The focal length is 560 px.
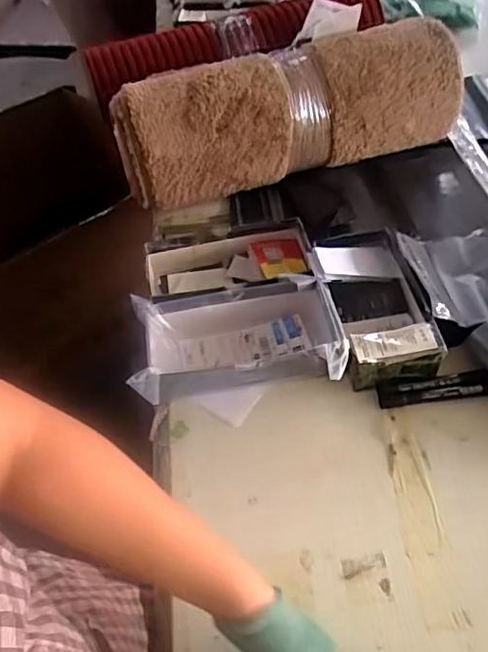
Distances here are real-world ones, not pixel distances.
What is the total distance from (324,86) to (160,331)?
445 millimetres

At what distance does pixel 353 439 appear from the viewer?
24.49 inches

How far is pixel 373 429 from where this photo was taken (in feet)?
2.068

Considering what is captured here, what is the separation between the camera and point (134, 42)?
38.52 inches

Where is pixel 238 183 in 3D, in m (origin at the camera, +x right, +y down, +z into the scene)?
(-0.009, -0.221, 0.870)

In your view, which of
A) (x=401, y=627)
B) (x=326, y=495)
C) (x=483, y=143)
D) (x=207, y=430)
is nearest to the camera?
(x=401, y=627)

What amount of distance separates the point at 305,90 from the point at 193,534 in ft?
2.152

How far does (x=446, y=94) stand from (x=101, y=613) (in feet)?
2.736

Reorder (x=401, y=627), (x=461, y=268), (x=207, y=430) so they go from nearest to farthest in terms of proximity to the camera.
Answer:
(x=401, y=627), (x=207, y=430), (x=461, y=268)

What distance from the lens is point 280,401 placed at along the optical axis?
0.658 meters

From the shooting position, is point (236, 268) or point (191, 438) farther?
point (236, 268)

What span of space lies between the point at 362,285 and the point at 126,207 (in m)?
0.732

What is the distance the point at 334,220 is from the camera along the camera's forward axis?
2.680ft

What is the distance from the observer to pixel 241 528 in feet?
1.867

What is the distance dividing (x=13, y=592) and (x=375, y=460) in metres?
0.427

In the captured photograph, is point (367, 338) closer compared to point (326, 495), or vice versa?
point (326, 495)

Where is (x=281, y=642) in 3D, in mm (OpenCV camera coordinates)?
(28, 234, 405)

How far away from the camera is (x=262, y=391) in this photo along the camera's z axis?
26.18 inches

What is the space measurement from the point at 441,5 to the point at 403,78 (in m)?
0.667

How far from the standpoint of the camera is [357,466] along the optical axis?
602 mm

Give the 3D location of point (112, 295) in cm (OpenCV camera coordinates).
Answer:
(-32.7, -7.5, 137.7)

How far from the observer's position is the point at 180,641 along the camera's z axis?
0.497 m

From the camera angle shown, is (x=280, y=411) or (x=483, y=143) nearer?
(x=280, y=411)
